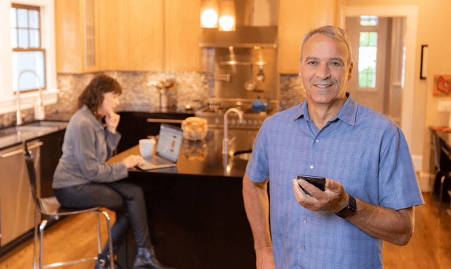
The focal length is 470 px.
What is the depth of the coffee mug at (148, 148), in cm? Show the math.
Endpoints: (147, 138), (147, 157)
Actual size: about 14.4 cm
Size in the image = 157 - 138 = 19 px
Distance from the camera = focal length * actual size / size in the image = 470 * 14.4 / 19 = 356.2 cm
